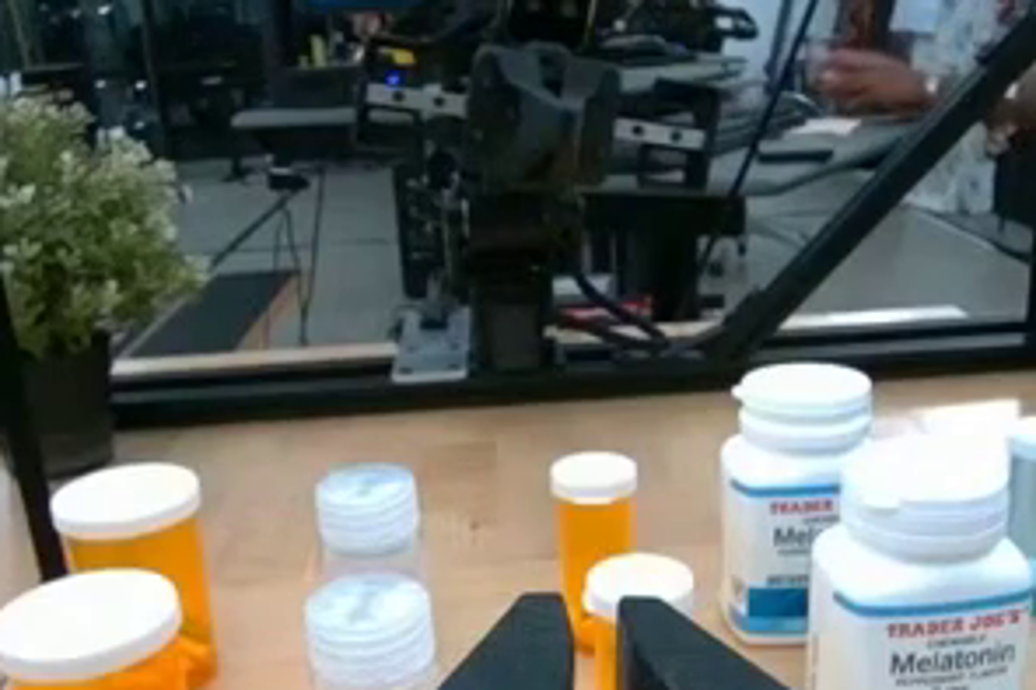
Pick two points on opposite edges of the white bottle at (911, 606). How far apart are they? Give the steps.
True size ≈ 5.2 cm
Edge pixels: (813, 603), (1029, 611)
Size in the image = √((1029 - 813)² + (611 - 603)²) = 216 px
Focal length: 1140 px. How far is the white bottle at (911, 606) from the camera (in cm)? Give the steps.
Distance from the camera = focal length × true size / size in the image = 1140 × 5.2 / 216 = 27.4 cm
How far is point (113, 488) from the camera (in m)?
0.356
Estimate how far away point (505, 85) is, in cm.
53.9
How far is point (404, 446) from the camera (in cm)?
69.9
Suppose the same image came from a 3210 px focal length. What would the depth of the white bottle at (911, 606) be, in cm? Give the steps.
Distance from the camera = focal length × true size / size in the image = 3210 × 5.2 / 216 = 77.3 cm
